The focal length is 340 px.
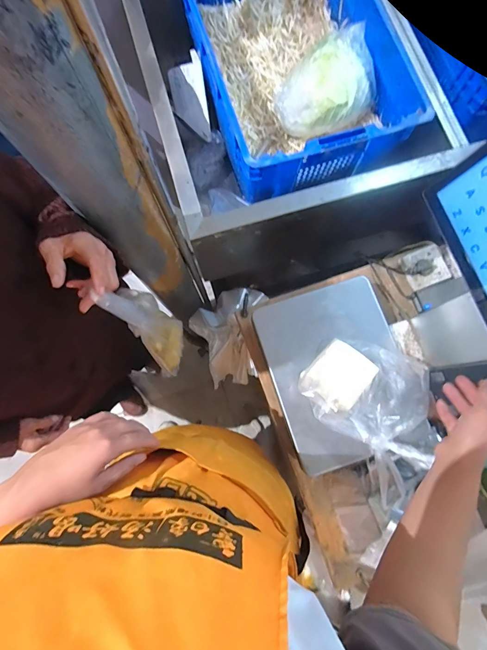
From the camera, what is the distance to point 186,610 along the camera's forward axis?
0.693 feet

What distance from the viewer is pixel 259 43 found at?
92.6cm

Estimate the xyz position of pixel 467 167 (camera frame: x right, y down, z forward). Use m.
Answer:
(0.257, -0.181, 0.385)

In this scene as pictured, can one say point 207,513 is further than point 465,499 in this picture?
No

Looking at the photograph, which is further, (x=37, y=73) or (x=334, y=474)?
(x=334, y=474)

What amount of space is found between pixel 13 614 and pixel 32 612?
1.1cm

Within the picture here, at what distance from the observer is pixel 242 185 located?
0.94m

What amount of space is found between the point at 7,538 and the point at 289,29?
4.029 feet

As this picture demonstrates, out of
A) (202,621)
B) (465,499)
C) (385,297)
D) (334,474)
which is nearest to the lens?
(202,621)

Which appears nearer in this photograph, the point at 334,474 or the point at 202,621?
the point at 202,621

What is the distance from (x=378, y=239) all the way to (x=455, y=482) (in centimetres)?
127.8

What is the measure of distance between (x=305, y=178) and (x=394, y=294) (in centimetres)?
35.3

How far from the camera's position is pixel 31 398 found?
1.926 feet

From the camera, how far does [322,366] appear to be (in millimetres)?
594

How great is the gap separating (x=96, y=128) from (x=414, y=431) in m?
0.67

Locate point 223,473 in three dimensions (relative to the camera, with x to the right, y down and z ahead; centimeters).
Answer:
(-2.7, 20.6, 46.7)

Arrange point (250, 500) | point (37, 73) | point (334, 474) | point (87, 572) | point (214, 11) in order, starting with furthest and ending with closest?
1. point (214, 11)
2. point (334, 474)
3. point (250, 500)
4. point (37, 73)
5. point (87, 572)

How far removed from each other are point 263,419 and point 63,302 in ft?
3.41

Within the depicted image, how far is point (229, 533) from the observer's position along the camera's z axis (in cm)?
28.1

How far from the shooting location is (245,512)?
413 millimetres

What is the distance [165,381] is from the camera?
1470mm

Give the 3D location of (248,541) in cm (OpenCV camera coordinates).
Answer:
(0.4, 18.2, 28.3)

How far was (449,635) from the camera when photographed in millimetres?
321
